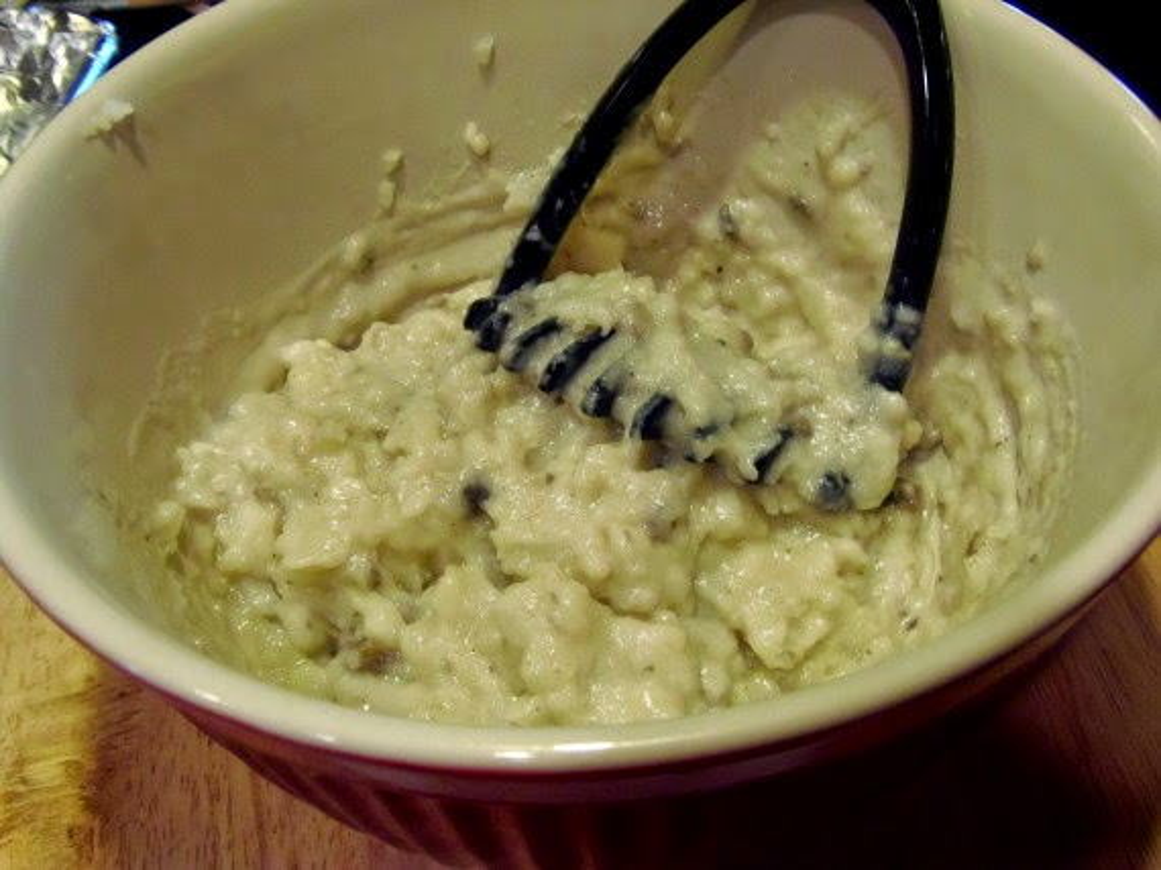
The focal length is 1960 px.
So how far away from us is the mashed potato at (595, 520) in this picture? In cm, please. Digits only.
37.0
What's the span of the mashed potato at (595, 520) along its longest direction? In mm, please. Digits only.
180
